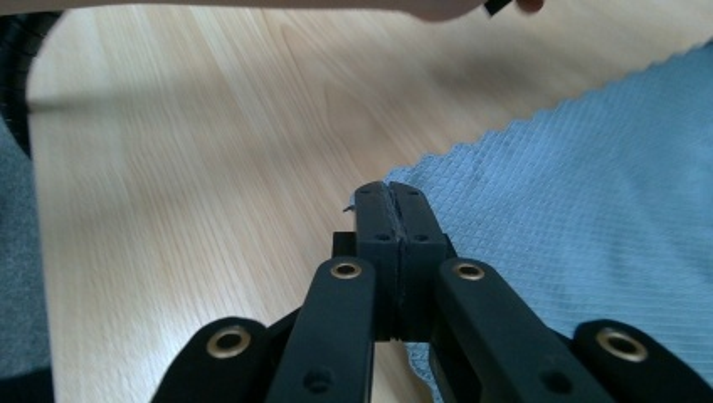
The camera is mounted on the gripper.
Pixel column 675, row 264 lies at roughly 5.5 inches from the camera.
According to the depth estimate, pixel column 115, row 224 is 5.8 inches from the camera.
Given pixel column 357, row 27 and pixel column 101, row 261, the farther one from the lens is pixel column 357, row 27.
